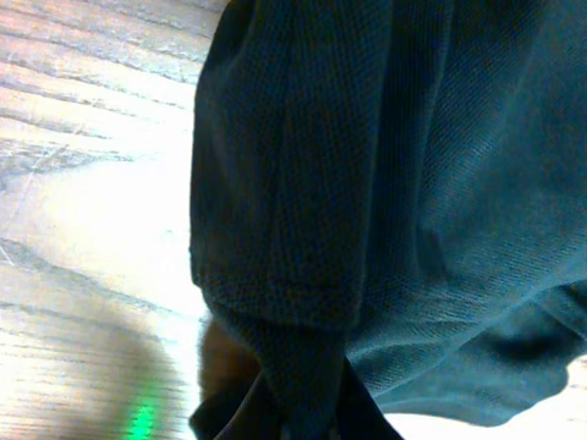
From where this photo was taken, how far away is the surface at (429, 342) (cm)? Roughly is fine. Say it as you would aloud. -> sixteen centimetres
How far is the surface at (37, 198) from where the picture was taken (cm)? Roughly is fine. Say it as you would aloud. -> fourteen centimetres
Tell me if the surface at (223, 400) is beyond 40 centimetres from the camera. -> no
